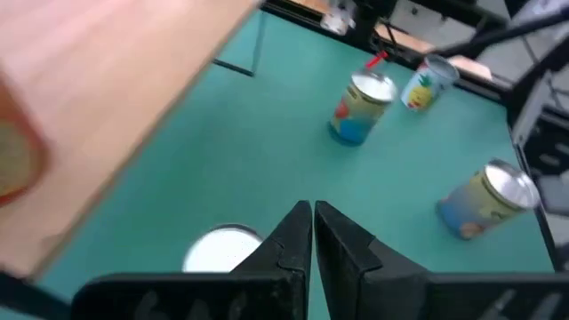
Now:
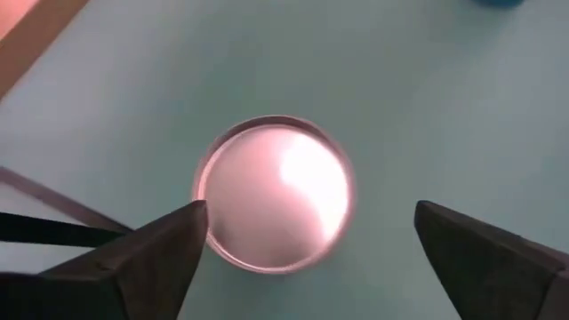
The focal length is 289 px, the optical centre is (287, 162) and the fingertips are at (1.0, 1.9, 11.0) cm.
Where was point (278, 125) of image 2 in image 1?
[235, 229]
